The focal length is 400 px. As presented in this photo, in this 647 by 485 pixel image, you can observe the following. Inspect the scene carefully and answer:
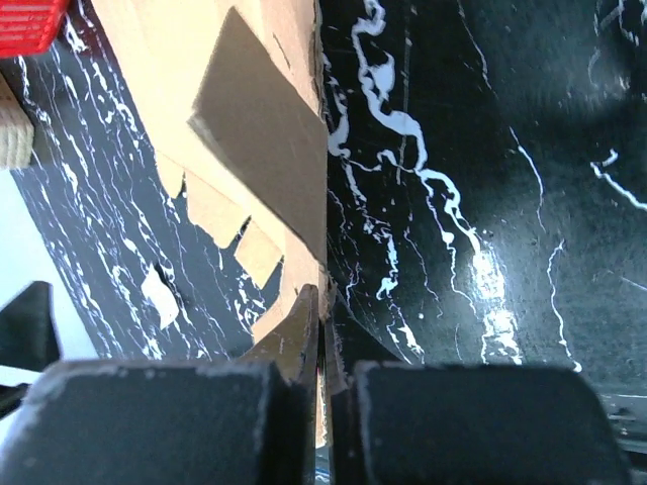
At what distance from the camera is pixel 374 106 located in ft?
0.76

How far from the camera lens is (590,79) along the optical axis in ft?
0.55

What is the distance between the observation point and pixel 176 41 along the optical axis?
302mm

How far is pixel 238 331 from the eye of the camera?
40.1cm

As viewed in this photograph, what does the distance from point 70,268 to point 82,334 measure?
0.15 m

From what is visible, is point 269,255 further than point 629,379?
Yes

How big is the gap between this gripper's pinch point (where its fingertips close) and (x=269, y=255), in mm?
187

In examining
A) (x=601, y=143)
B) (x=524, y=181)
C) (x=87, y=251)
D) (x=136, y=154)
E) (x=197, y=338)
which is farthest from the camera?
(x=87, y=251)

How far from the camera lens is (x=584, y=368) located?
0.682 feet

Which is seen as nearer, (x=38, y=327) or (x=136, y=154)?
(x=38, y=327)

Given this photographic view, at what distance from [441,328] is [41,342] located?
31.3cm

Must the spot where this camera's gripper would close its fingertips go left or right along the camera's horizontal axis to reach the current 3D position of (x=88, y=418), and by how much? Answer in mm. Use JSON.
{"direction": "left", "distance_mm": 17}

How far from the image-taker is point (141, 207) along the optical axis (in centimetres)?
43.6

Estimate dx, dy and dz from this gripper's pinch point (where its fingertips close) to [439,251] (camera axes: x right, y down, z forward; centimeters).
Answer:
(6.8, -1.7, 8.7)

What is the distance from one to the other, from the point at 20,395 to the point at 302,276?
24.0cm

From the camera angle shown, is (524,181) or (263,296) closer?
(524,181)

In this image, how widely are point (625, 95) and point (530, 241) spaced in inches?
2.97

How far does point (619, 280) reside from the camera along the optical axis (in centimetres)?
18.5

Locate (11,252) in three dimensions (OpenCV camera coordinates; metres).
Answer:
(-0.545, 0.009, 0.675)

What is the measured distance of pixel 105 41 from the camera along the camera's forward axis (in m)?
0.37

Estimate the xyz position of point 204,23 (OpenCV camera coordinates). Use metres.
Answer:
(-0.087, -0.159, 0.279)

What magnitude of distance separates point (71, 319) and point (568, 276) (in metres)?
0.80

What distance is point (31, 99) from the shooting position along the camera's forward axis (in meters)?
0.52

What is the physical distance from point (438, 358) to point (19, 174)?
71.8 centimetres

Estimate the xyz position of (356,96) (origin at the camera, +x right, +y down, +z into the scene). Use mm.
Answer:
(17, -90, 235)

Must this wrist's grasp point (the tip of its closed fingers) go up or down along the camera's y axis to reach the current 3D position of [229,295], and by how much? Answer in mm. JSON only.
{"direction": "down", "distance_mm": 28}

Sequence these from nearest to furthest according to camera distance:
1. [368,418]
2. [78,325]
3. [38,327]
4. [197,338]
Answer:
[368,418] → [38,327] → [197,338] → [78,325]
